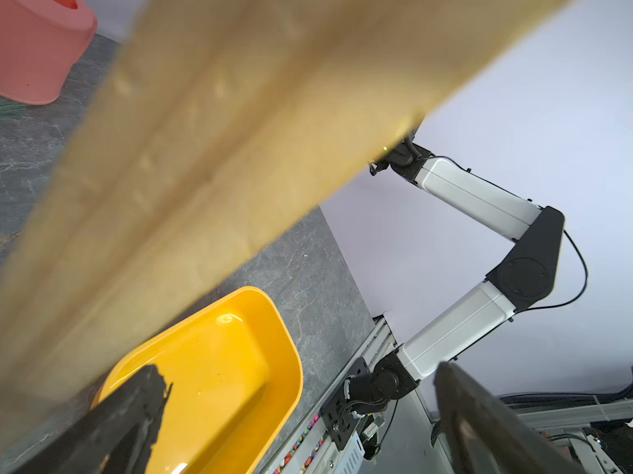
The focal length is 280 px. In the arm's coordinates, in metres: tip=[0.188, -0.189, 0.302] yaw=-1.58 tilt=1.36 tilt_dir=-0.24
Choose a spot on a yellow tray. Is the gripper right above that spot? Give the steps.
Yellow tray: pixel (227, 359)
Spot straight below the gripper: (49, 465)
Offset right in the picture ≈ 0.156 m
Offset up in the picture ≈ 0.121 m
Picture right, in the arm's axes = (cos(yaw), sin(yaw)) = (cos(-1.58), sin(-1.58)) = (-0.009, -1.000)
Picture up, in the arm's axes = (-sin(yaw), cos(yaw)) = (1.000, -0.009)
Move = offset right * picture right + offset up * picture up = 0.156 * (-0.009, -1.000) + 0.121 * (1.000, -0.009) = (0.120, -0.157) m
New position = tip + move = (0.188, -0.189) + (0.120, -0.157) = (0.308, -0.346) m
Distance to move = sqrt(0.120^2 + (-0.157)^2) = 0.198 m
Lined up (within 0.02 m)? 0.198 >= 0.02, so no
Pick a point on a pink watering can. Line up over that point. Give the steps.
Pink watering can: pixel (21, 28)
Spot straight below the gripper: (49, 465)
Offset right in the picture ≈ -0.218 m
Offset up in the picture ≈ 0.304 m
Picture right, in the arm's axes = (cos(yaw), sin(yaw)) = (cos(-1.58), sin(-1.58)) = (-0.009, -1.000)
Picture up, in the arm's axes = (-sin(yaw), cos(yaw)) = (1.000, -0.009)
Move = offset right * picture right + offset up * picture up = -0.218 * (-0.009, -1.000) + 0.304 * (1.000, -0.009) = (0.306, 0.215) m
New position = tip + move = (0.188, -0.189) + (0.306, 0.215) = (0.494, 0.026) m
Distance to move = sqrt(0.306^2 + 0.215^2) = 0.374 m
Lined up before moving (within 0.02 m)? 0.374 >= 0.02, so no
